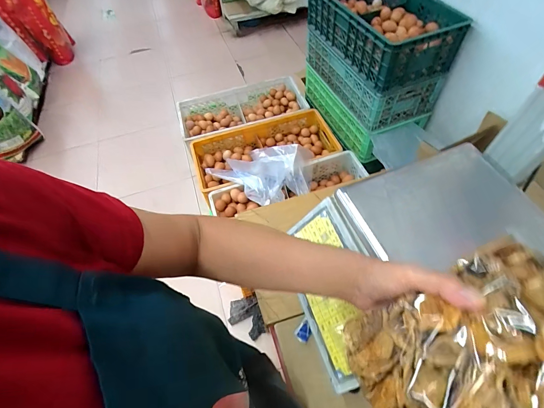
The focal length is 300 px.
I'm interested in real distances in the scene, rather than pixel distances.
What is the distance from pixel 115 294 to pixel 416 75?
1.08m

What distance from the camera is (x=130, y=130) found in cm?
170.6

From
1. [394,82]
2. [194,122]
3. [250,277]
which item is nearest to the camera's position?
[250,277]

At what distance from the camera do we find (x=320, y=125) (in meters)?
1.35

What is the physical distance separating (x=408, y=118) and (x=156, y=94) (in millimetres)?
1330

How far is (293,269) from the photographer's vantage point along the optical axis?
352 millimetres

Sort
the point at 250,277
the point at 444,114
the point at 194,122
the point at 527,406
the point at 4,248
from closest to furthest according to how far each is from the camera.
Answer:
1. the point at 4,248
2. the point at 527,406
3. the point at 250,277
4. the point at 444,114
5. the point at 194,122

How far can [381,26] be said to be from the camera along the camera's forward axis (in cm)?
95.5

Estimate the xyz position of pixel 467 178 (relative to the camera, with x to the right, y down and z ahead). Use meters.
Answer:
(0.328, -0.042, 0.500)

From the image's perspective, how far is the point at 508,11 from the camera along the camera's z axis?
795 mm

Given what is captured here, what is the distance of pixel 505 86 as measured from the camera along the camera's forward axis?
3.096 feet

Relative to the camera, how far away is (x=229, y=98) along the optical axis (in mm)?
1431

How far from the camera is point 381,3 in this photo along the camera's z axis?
103.6cm

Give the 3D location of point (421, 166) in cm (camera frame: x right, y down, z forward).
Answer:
(25.2, -6.4, 50.4)

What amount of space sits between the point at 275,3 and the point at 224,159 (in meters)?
0.89

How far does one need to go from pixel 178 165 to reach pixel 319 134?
0.88 m

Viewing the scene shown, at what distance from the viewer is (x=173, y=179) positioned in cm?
178.3

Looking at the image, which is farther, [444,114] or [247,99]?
[247,99]

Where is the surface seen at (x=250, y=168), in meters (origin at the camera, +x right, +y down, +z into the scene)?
(-0.090, -0.152, 1.254)

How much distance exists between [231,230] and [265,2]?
1564mm

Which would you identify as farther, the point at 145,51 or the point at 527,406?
the point at 145,51

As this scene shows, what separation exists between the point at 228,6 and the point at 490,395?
1775mm
